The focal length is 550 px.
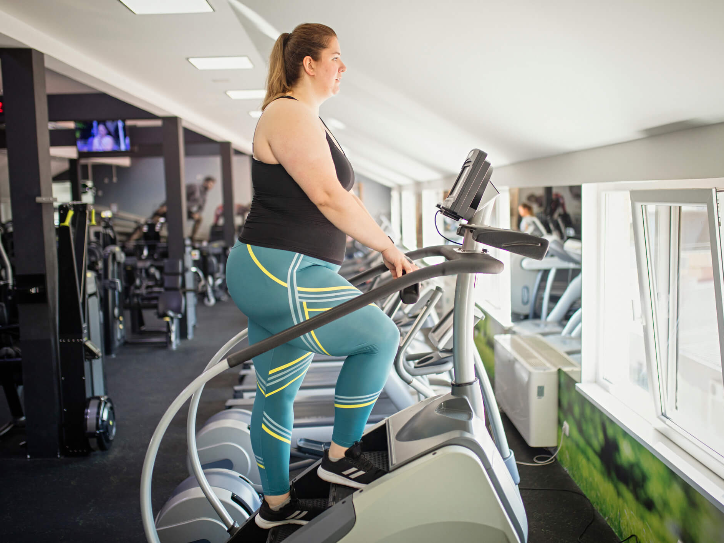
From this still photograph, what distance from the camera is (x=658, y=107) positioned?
180 cm

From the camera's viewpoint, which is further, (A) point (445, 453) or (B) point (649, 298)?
(B) point (649, 298)

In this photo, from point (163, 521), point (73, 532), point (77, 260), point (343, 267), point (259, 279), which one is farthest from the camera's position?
point (343, 267)

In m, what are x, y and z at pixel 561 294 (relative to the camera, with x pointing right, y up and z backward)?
(2.10, -0.25, -5.80)

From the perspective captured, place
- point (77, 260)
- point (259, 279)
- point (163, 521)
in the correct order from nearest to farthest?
point (259, 279) → point (163, 521) → point (77, 260)

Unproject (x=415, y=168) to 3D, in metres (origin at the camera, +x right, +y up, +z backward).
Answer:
(0.69, 1.33, -7.12)

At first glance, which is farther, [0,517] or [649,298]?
[0,517]

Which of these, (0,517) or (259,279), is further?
(0,517)

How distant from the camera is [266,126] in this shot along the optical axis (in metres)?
1.55

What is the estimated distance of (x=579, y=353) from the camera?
13.1 ft

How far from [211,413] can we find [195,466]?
231cm

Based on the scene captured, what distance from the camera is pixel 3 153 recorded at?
10973 mm

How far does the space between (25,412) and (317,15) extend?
2948mm

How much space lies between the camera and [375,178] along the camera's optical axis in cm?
1433

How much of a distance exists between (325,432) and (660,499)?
1.70 m

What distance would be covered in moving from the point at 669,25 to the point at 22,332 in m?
3.70

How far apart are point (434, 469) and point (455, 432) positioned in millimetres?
131

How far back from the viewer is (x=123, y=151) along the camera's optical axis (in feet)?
28.3

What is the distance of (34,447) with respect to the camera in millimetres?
3469

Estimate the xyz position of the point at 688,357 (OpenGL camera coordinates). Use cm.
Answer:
(138, -36, -233)

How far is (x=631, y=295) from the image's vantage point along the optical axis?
9.51 feet

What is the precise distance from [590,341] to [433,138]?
2.14m

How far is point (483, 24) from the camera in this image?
6.37 feet
